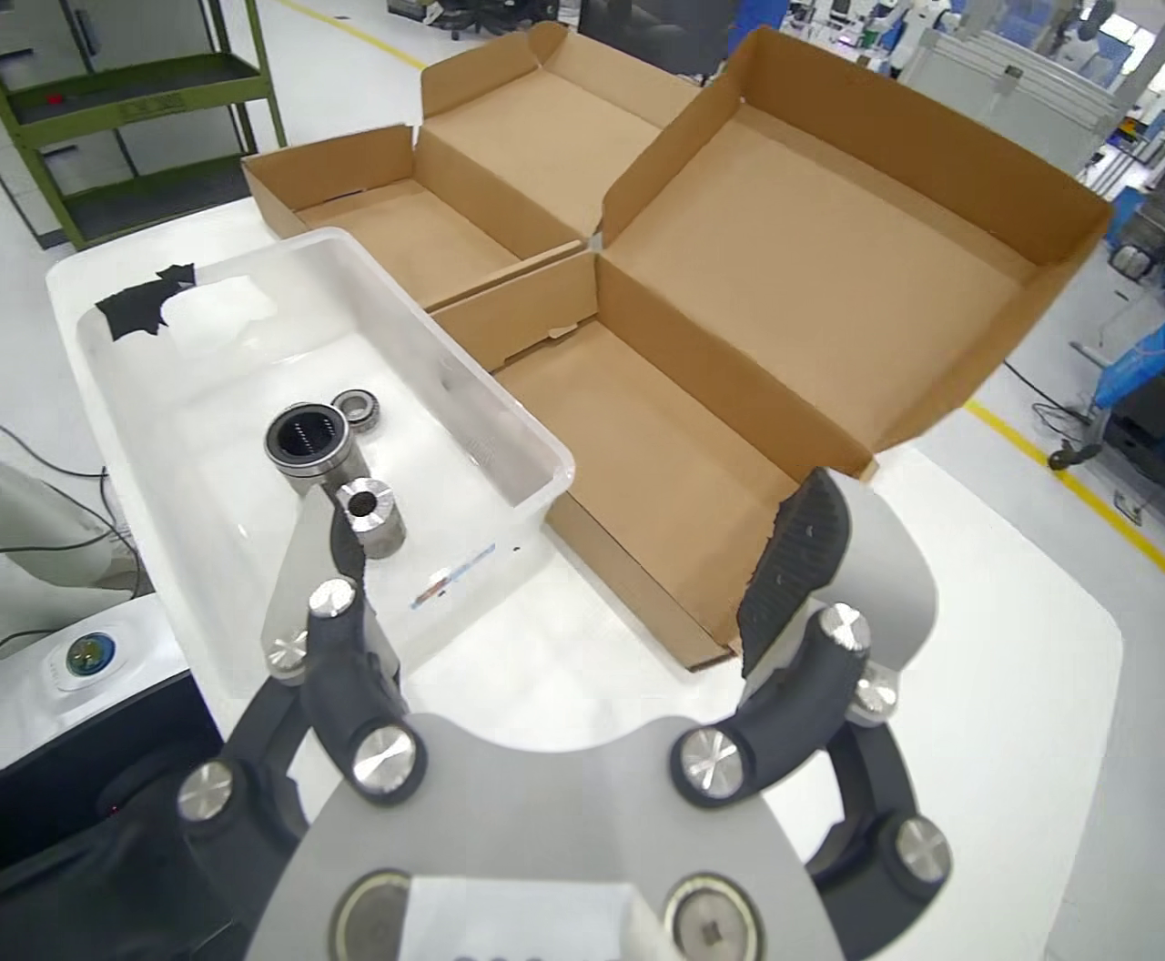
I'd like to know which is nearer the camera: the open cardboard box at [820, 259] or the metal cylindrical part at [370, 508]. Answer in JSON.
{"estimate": "metal cylindrical part"}
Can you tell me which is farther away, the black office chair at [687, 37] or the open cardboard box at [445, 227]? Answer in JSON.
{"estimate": "black office chair"}
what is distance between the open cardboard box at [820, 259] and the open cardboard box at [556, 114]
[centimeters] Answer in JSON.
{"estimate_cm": 39.0}
